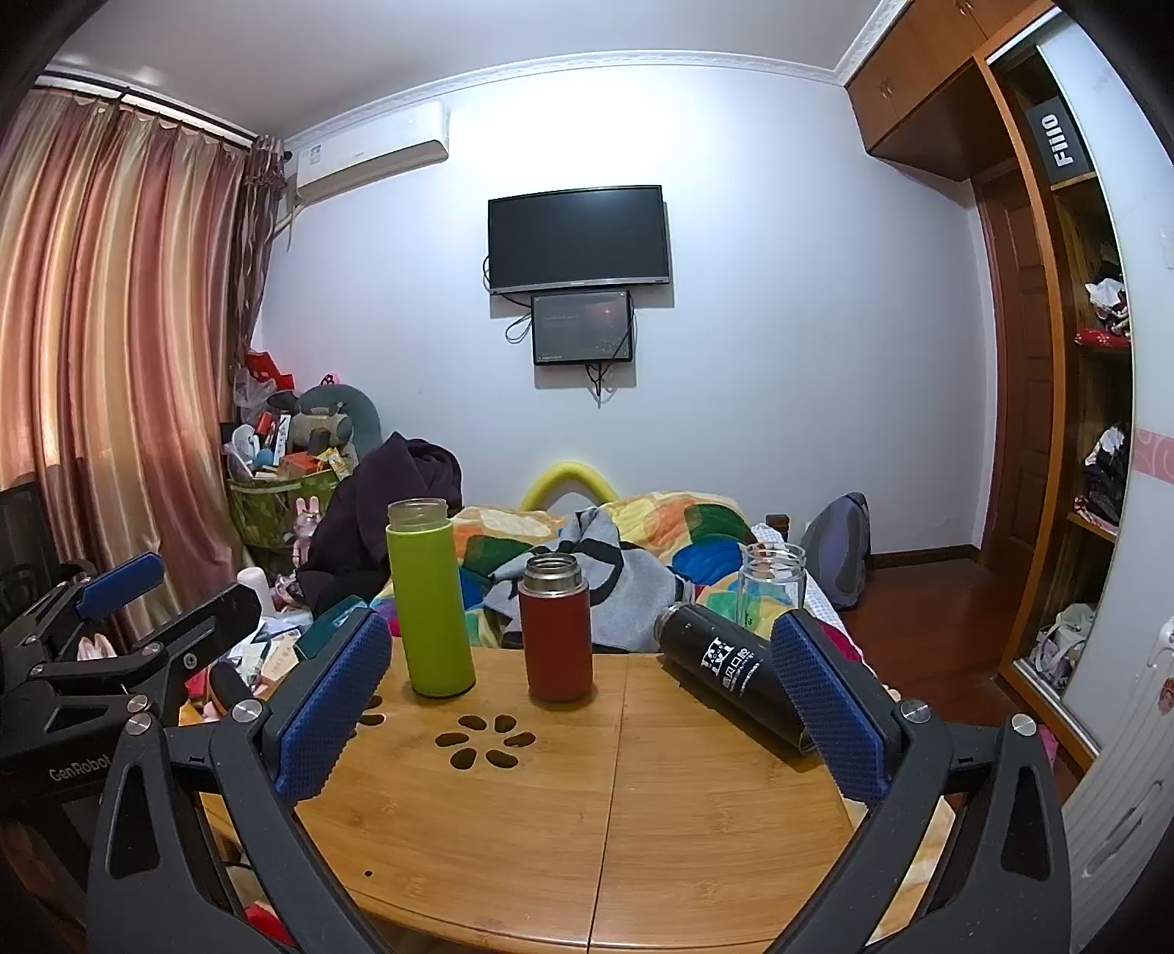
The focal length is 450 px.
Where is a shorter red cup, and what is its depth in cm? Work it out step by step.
Pixel: (556, 628)
Edges: (521, 631), (590, 624)
Span in the image = sqrt((590 - 521)**2 + (631 - 624)**2) = 69 px
Actual span ~ 5.9 cm
Depth = focal length * actual span / span in the image = 450 * 5.9 / 69 = 38.5 cm
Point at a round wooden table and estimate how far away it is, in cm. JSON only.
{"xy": [588, 823], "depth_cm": 23.4}
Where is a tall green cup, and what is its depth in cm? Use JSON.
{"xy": [430, 599], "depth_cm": 37.0}
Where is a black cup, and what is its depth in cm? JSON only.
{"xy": [734, 665], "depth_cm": 33.0}
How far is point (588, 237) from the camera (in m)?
1.645
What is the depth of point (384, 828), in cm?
21.6
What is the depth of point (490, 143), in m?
1.626
